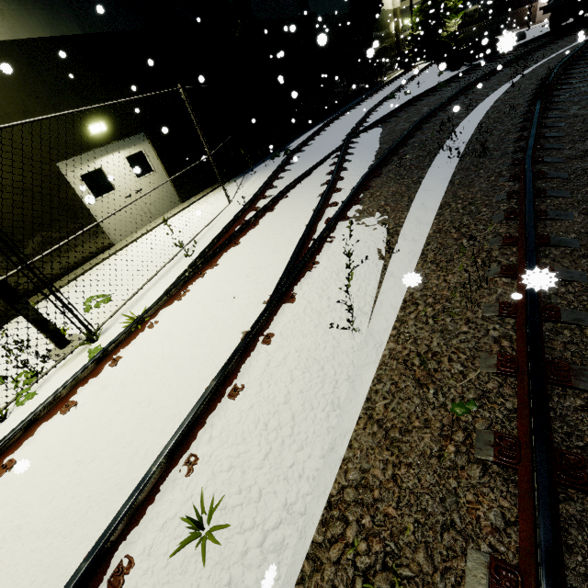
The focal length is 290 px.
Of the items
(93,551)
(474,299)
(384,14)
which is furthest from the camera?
(384,14)

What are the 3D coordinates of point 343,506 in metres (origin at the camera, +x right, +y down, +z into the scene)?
(0.34, 1.48, 2.05)

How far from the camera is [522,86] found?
32.1 ft

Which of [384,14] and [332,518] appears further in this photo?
[384,14]

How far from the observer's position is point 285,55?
50.5ft

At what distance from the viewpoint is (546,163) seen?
4914 mm

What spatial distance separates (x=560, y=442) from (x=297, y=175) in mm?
8258

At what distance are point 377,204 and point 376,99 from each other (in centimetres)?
1612

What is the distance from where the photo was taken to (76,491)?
2600 mm

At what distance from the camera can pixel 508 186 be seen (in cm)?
465

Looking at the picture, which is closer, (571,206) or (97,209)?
(571,206)

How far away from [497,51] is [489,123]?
15913 mm

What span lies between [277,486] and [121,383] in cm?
244

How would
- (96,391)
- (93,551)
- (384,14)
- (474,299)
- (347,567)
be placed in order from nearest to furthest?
(347,567)
(93,551)
(474,299)
(96,391)
(384,14)

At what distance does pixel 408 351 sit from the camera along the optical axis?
9.45 feet

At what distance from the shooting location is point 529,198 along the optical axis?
150 inches

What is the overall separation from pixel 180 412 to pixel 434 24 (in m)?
38.1

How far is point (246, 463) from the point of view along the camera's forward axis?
93.3 inches

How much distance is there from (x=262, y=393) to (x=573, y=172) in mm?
5594

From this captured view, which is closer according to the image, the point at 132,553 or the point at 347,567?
the point at 347,567

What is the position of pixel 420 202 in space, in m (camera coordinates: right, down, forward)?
(2.35, -1.70, 5.47)

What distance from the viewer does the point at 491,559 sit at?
1547 millimetres

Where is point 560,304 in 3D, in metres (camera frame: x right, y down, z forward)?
(2.44, 0.10, 2.69)
